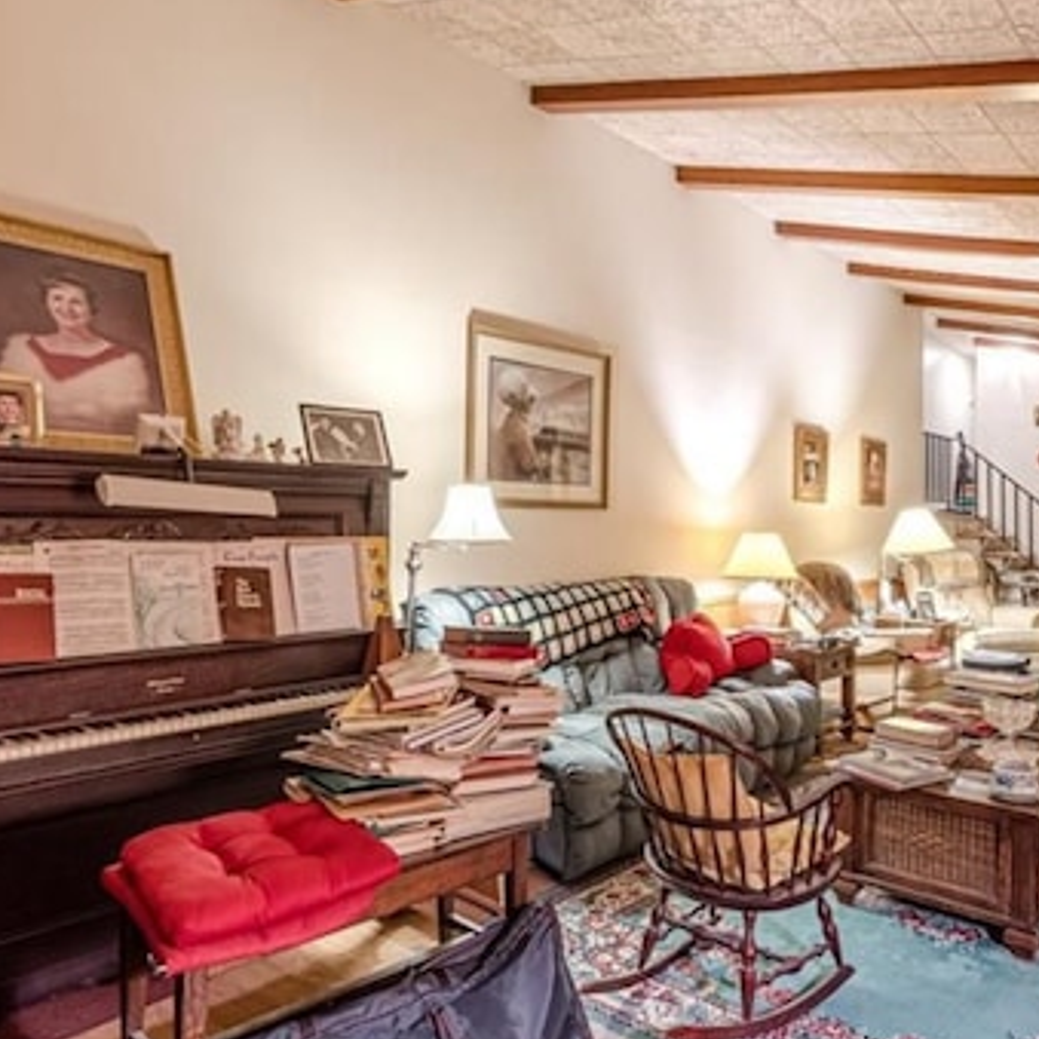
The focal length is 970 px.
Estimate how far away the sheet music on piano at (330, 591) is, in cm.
319.7
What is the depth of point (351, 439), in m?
3.774
